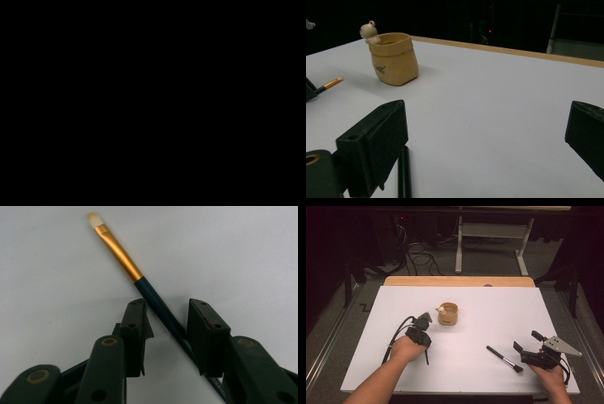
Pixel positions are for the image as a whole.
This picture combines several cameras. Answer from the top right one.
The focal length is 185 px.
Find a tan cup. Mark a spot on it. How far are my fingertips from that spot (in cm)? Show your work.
Where the fingertips would meet: at (484, 112), depth ≈ 11.2 cm
Tan cup: at (394, 59), depth ≈ 30.7 cm
Forward = object depth - fingertip depth = 30.7 - 11.2 = 19.5 cm
Right of the fingertips ≈ -13.5 cm
Down from the fingertips ≈ -7.7 cm
Total distance = sqrt(forward^2 + right^2 + down^2) = sqrt(19.5^2 + (-13.5)^2 + (-7.7)^2) = 24.9 cm
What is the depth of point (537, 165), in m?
0.184
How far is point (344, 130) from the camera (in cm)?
23.9
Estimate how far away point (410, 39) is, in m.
0.317
